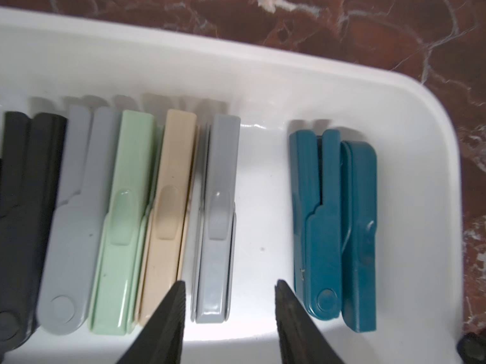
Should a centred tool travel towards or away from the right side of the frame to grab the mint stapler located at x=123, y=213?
Away from
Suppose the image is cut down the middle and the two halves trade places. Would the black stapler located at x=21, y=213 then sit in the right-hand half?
Yes
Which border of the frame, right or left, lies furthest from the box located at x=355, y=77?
Left
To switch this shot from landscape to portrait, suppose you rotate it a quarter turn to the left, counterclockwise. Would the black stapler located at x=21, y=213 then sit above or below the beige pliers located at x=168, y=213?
Below
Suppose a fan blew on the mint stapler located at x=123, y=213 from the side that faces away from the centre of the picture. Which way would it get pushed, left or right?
Right
